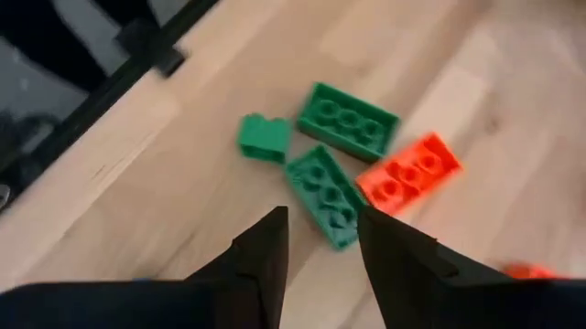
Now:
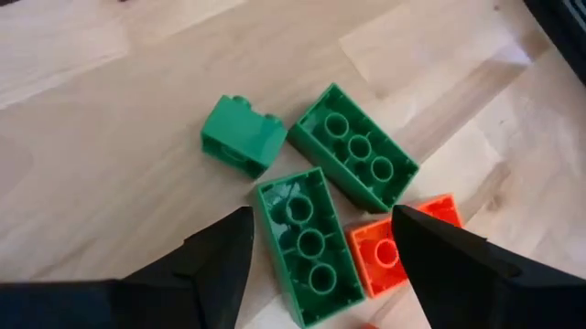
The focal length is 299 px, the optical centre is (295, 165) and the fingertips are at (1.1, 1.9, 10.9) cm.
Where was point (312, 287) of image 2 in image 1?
[340, 223]
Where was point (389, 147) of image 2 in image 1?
[373, 111]
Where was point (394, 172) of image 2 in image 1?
[383, 126]
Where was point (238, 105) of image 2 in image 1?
[256, 119]
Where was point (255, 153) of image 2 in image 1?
[276, 146]
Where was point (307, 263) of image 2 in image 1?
[333, 209]
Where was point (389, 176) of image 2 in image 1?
[380, 131]
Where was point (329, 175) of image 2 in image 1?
[332, 144]
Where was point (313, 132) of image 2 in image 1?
[312, 119]
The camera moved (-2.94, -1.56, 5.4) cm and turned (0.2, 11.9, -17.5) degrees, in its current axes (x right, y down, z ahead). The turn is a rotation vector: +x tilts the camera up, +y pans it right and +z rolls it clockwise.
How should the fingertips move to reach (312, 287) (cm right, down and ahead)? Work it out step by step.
Match in image 1: (340, 223)
Lens distortion: small
Without the rotation = (340, 223) rotated by (-0.2, -11.9, 17.5) degrees = (259, 225)
Disparity in y = 225 - 287 = -62 px
Pixels from centre = 225 - 165 = 60 px
Depth = (focal length * move down - pixels from centre * move ahead) / disparity = (299 * (-1.56) - 60 * 5.4) / (-62) = (-466.44 - 324) / (-62) = -790.44 / (-62) = 12.7 cm
Right of the camera = (x - centre x) * depth / focal length = (312 - 295) * 12.7 / 299 = 0.7 cm
Down from the camera = (y - centre y) * depth / focal length = (287 - 165) * 12.7 / 299 = 5.2 cm
From the fingertips = (right, down, depth) - fingertips = (0.7, 5.2, 12.7) - (1.1, 1.9, 10.9) = (-0.4, 3.3, 1.8) cm
Between the fingers? no
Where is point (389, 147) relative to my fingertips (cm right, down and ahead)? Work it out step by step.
Match in image 1: (373, 111)
Lens distortion: small
Without the rotation = (373, 111) rotated by (-0.2, -11.9, 17.5) degrees = (322, 130)
Disparity in x = 322 - 389 = -67 px
Pixels from centre = 322 - 295 = 27 px
Depth = (focal length * move right - pixels from centre * move ahead) / disparity = (299 * (-2.94) - 27 * 5.4) / (-67) = (-879.06 - 145.8) / (-67) = -1024.86 / (-67) = 15.3 cm
Right of the camera = (x - centre x) * depth / focal length = (389 - 295) * 15.3 / 299 = 4.8 cm
Down from the camera = (y - centre y) * depth / focal length = (147 - 165) * 15.3 / 299 = -0.9 cm
From the fingertips = (right, down, depth) - fingertips = (4.8, -0.9, 15.3) - (1.1, 1.9, 10.9) = (3.7, -2.8, 4.4) cm
Between the fingers? no
